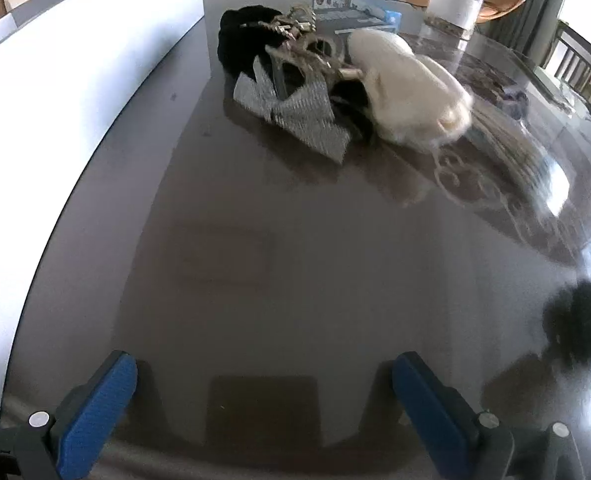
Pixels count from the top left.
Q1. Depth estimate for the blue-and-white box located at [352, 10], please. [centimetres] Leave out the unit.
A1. 24.0

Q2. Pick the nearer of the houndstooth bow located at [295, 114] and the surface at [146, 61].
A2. houndstooth bow located at [295, 114]

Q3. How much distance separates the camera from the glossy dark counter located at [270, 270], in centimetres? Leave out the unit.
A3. 12.8

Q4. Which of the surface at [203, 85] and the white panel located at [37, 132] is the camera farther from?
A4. surface at [203, 85]

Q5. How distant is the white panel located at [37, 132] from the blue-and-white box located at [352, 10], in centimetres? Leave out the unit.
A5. 29.1

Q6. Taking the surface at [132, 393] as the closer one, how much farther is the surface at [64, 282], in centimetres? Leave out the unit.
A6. 2.4

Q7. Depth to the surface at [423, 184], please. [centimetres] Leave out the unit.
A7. 16.4

